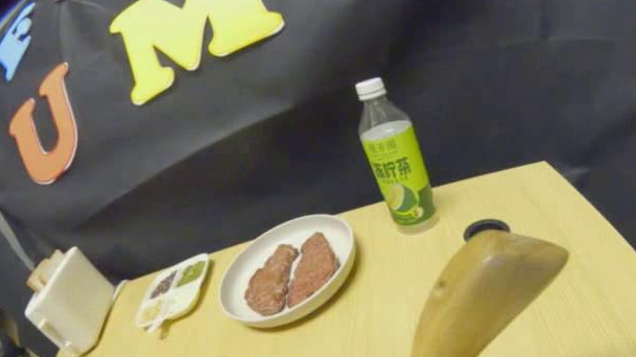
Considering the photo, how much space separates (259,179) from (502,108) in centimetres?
51.0

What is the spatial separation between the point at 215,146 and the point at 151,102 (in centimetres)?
20.1

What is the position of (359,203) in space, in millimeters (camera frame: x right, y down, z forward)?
(87, 58, 699)

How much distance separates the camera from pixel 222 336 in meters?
0.380

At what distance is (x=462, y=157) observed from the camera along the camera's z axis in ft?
2.051

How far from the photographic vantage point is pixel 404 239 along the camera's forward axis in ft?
1.322

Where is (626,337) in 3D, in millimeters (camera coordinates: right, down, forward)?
(227, 125, 143)

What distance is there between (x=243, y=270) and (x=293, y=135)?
312 mm

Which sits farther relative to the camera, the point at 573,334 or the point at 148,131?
the point at 148,131

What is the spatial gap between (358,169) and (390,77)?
21.6 centimetres

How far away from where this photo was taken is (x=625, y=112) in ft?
1.551

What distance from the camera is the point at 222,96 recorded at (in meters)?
0.644

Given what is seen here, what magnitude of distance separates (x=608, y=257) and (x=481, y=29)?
0.510m

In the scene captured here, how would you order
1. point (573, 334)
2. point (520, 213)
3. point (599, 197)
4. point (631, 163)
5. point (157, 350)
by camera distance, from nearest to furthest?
point (573, 334)
point (520, 213)
point (157, 350)
point (631, 163)
point (599, 197)

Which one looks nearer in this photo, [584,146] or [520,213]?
[520,213]

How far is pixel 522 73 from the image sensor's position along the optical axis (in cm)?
53.7

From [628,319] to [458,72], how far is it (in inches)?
21.43

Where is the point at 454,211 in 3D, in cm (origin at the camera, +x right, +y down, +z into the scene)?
(17.7, 4.5, 41.0)

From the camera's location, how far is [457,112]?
0.597 m

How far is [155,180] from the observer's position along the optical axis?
2.316 feet

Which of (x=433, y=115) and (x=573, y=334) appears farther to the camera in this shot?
(x=433, y=115)

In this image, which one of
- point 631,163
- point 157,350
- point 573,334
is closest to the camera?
point 573,334

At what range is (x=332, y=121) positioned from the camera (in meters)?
0.643
